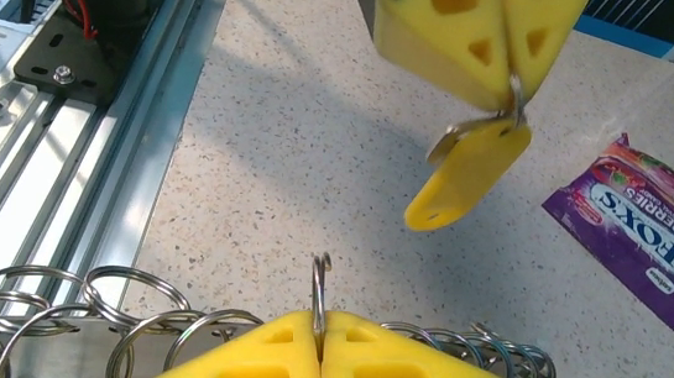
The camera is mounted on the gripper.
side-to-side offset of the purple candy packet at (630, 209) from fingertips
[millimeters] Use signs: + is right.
270

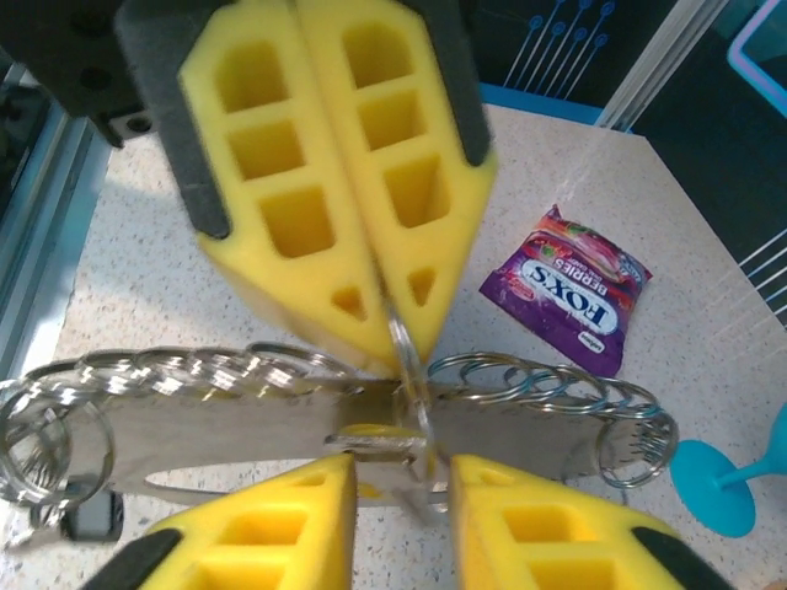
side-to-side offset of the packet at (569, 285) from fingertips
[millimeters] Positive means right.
155

